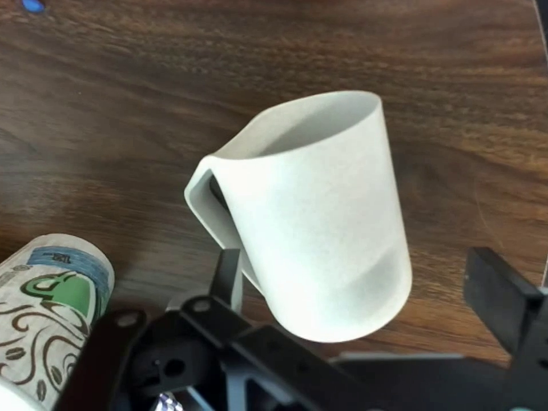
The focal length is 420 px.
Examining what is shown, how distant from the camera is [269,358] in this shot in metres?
0.087

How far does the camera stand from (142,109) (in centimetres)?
23.3

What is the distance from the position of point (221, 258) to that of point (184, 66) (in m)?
0.123

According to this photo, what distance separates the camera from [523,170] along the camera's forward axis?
24.4 cm

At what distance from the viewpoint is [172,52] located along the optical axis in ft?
0.718

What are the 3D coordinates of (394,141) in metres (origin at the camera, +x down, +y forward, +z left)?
(-0.037, 0.241, -0.070)

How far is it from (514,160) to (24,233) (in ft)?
1.001

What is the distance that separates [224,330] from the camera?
0.102 metres

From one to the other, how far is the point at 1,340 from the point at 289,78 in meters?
0.183

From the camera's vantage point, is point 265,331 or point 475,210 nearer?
point 265,331

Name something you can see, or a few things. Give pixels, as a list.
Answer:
- cup (319, 228)

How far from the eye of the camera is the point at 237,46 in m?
0.217

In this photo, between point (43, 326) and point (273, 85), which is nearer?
point (43, 326)

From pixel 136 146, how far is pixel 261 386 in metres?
0.188

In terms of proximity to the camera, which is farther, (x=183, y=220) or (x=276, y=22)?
(x=183, y=220)

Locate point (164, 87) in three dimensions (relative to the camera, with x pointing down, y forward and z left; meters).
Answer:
(-0.064, 0.227, 0.059)

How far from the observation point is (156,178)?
252mm

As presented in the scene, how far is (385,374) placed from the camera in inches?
3.57
